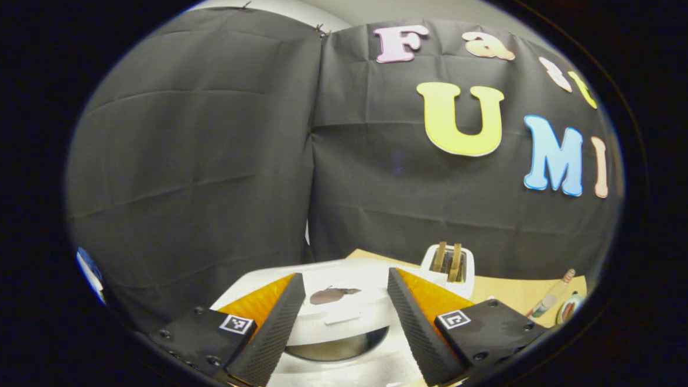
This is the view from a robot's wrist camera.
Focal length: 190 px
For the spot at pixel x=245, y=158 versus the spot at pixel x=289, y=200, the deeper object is the spot at pixel x=289, y=200.
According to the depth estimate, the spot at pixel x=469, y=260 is 38.1 cm from the camera.
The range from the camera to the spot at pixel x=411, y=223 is 72.3 cm.
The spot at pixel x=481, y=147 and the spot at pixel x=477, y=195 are 19.8 cm apart.
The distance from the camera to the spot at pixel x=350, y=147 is 84.0 cm.
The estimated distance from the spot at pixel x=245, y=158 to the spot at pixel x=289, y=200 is 34.0 cm.
